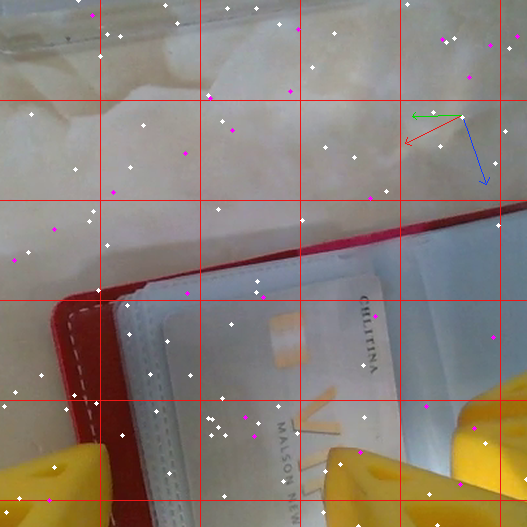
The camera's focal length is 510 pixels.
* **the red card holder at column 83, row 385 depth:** 9.9 centimeters
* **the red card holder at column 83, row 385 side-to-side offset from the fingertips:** Left: 2.6 centimeters
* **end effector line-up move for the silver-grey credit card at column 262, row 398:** Right: 0.9 centimeters, up: 0.5 centimeters
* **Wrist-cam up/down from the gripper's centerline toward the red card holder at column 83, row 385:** Up
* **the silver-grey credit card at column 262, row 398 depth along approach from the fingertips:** 1.5 centimeters
